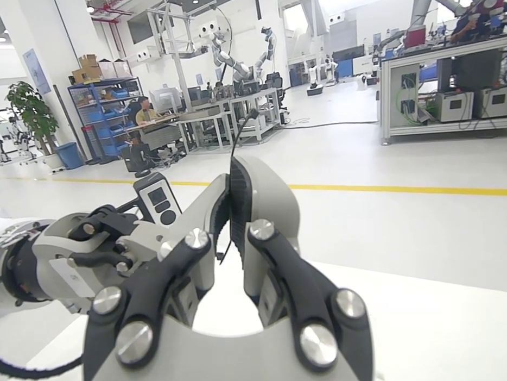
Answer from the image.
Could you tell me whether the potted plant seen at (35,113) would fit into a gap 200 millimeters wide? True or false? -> false
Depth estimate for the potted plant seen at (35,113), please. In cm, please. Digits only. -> 417.3
